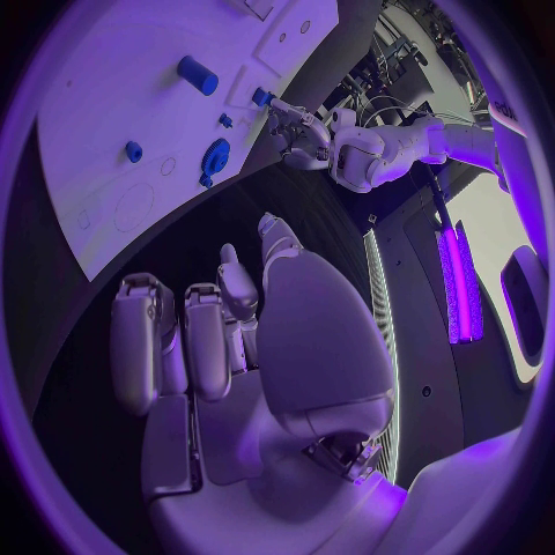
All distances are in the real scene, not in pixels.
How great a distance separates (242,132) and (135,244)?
0.26 meters

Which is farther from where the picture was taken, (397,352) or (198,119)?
(397,352)

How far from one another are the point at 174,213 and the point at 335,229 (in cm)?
181.5

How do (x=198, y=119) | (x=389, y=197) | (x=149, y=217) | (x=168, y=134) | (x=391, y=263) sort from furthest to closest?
(x=389, y=197)
(x=391, y=263)
(x=149, y=217)
(x=198, y=119)
(x=168, y=134)

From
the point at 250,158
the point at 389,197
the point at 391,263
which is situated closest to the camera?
the point at 250,158

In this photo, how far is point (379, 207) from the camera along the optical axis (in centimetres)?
224.3

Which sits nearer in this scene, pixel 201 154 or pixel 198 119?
pixel 198 119

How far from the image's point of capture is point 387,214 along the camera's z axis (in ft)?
7.33

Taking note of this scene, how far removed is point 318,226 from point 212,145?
1.40 metres

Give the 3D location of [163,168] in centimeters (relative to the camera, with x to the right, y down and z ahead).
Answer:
(-14.1, -11.2, 15.1)

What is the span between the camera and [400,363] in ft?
3.32

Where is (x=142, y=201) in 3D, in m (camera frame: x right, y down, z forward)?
(-0.172, -0.079, 0.152)

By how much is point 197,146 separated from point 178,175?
44mm

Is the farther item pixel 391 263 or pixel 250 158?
pixel 391 263

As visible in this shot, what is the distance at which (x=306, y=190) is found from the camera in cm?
163.6

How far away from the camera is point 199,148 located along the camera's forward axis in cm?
18.8

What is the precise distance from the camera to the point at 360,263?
6.268ft

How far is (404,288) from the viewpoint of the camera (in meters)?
1.36

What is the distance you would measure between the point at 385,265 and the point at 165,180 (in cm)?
229.9

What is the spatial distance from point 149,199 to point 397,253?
2.38 metres

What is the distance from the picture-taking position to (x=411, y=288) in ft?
4.23

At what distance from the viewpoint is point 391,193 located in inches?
82.69

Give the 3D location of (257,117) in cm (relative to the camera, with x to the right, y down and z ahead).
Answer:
(-3.3, -25.9, 25.0)
